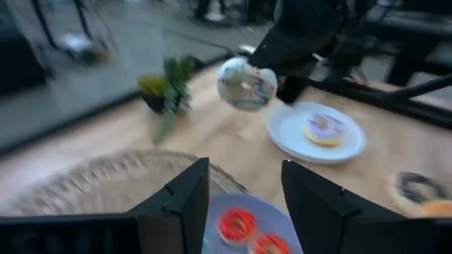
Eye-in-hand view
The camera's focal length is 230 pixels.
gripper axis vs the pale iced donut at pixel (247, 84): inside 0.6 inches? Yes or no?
No.
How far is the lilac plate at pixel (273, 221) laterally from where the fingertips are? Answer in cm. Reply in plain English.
Taken left-right from the claw, the lilac plate at pixel (273, 221) is located 5.0 centimeters to the right.
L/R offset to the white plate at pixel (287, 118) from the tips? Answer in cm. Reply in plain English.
Laterally, the white plate at pixel (287, 118) lies away from the gripper tips by 12.8 centimeters to the right.
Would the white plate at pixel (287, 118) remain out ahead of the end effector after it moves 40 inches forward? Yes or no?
No.
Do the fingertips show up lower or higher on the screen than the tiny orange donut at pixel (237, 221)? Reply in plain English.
The fingertips are higher in the photo.
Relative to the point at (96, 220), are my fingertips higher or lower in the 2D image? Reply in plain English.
The fingertips are higher in the 2D image.
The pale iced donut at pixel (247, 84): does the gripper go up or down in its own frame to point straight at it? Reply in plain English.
To aim directly at the pale iced donut at pixel (247, 84), the end effector must shift, in its own frame, up.
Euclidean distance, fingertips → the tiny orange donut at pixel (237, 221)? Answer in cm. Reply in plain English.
Measured at the fingertips, my distance to the tiny orange donut at pixel (237, 221) is 21.3 centimeters.
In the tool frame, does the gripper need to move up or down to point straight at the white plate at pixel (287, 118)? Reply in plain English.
For pointing at the white plate at pixel (287, 118), the required vertical shift in the gripper frame is down.
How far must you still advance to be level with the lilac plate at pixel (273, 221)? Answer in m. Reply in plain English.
To be level with the lilac plate at pixel (273, 221), the gripper must still advance 0.149 meters.
